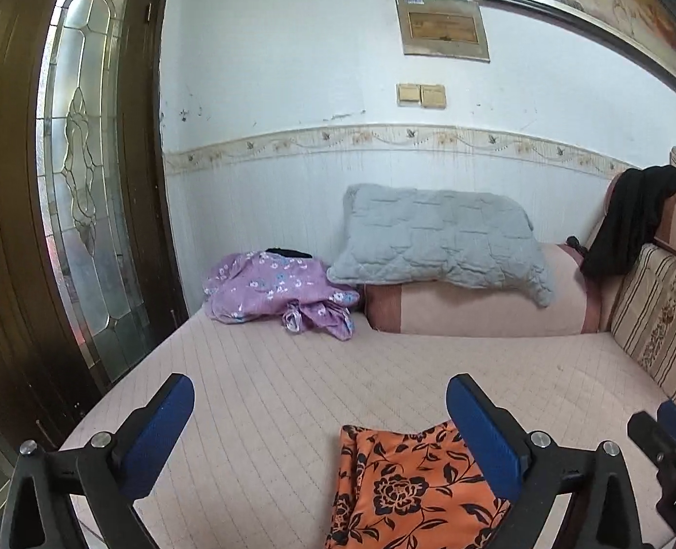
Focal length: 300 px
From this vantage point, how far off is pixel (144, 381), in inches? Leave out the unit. 21.7
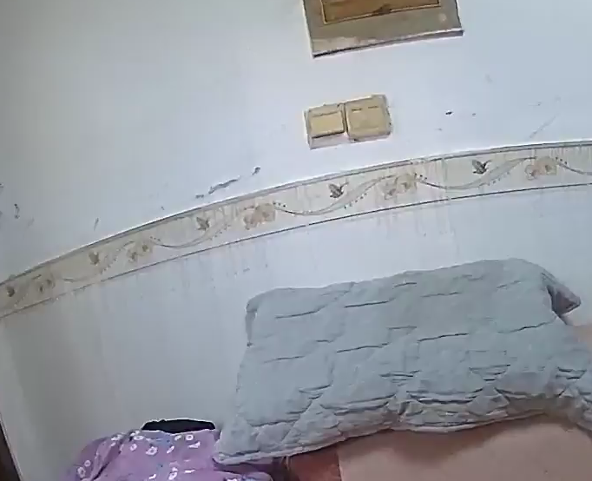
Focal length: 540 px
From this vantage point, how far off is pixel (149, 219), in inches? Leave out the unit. 45.8
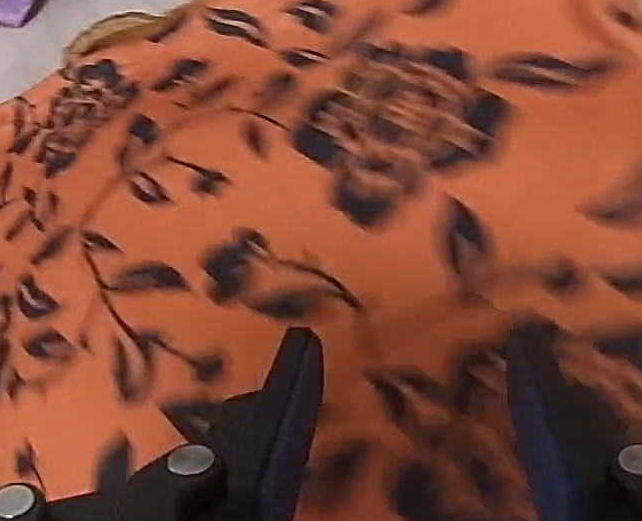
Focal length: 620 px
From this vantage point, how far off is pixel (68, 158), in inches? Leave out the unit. 10.7
